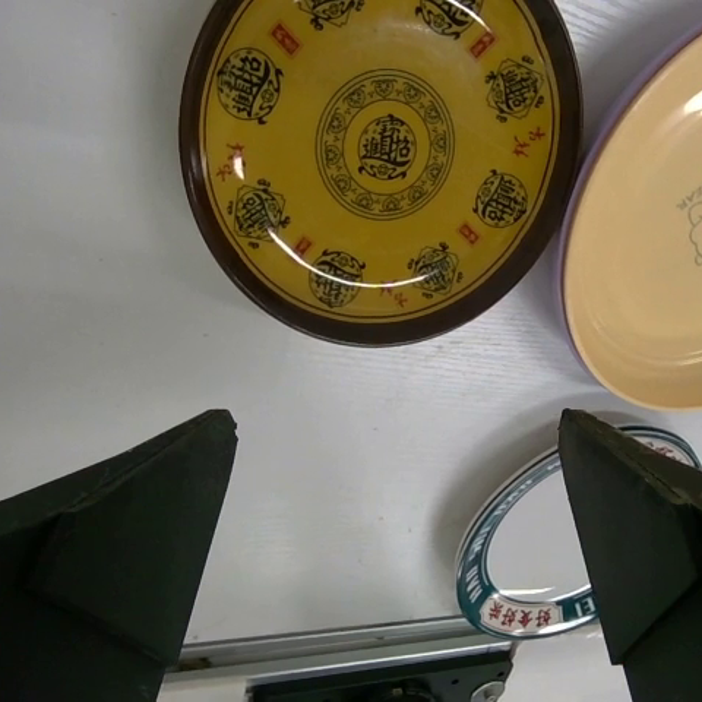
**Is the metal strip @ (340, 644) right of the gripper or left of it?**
Left.

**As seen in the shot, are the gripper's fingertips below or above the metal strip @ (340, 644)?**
Above.

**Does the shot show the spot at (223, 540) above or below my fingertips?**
Below.

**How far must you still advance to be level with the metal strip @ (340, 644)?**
0.010 m.

